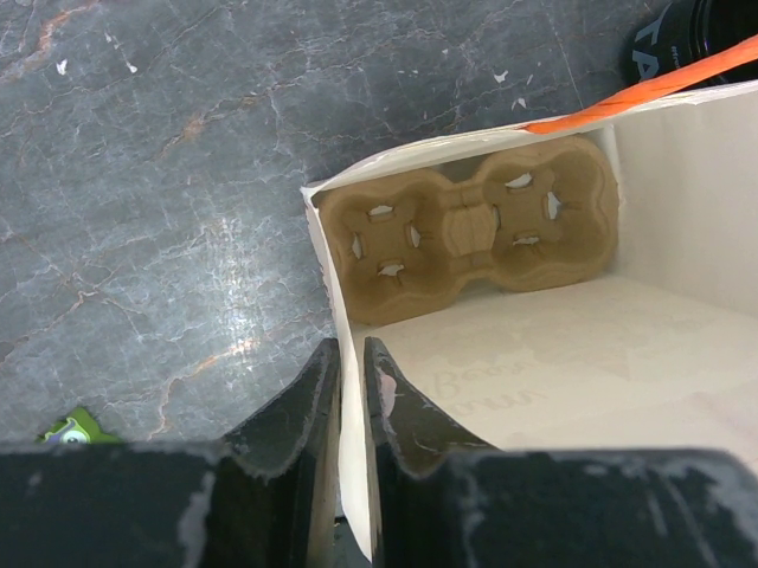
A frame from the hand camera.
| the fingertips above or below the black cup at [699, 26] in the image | below |
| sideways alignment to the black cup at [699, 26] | 20.0 cm right |
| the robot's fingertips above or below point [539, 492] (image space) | above |
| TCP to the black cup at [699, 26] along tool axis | 21.8 cm |
